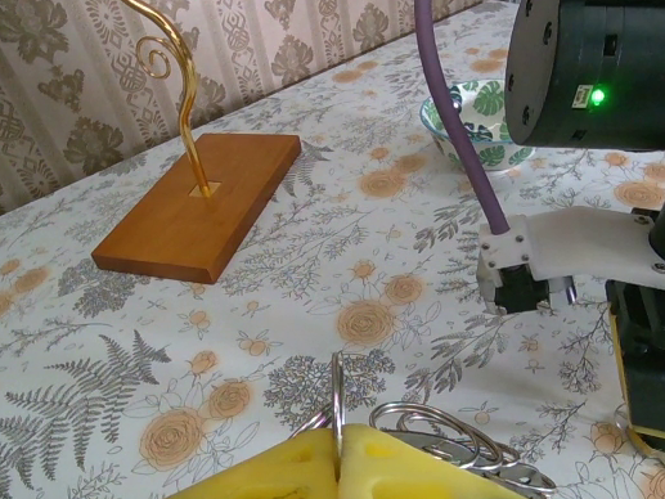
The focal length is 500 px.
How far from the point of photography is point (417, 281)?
0.379 meters

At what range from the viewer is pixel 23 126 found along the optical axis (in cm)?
53.2

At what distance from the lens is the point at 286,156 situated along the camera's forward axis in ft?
1.691

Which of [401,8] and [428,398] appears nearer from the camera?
[428,398]

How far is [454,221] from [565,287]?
212 millimetres

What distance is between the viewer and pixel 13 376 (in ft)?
1.192

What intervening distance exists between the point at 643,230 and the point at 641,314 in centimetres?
3.5

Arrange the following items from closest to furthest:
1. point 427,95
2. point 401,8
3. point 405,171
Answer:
point 405,171 → point 427,95 → point 401,8

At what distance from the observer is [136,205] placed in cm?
48.3

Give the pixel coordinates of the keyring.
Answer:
(336, 391)

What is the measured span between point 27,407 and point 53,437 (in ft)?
0.130

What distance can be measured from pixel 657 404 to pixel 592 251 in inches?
2.89

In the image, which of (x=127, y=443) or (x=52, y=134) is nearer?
(x=127, y=443)

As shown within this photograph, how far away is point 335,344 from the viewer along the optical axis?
344 millimetres

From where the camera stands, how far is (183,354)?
35.6 cm

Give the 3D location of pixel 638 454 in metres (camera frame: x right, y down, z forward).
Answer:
(0.162, 0.108, 0.259)

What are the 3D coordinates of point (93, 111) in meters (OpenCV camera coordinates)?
(-0.271, -0.156, 0.568)

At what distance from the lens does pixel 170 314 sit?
0.389 metres
